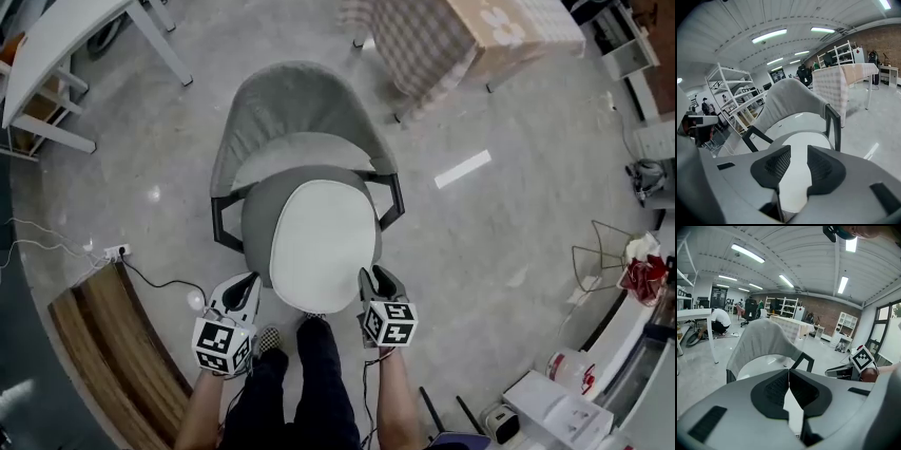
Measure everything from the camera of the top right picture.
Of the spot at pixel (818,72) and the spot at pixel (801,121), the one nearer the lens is the spot at pixel (818,72).
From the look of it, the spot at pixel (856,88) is 1.5 m from the camera.
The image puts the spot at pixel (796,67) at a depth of 5.9 m.
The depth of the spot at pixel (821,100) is 0.3 m.
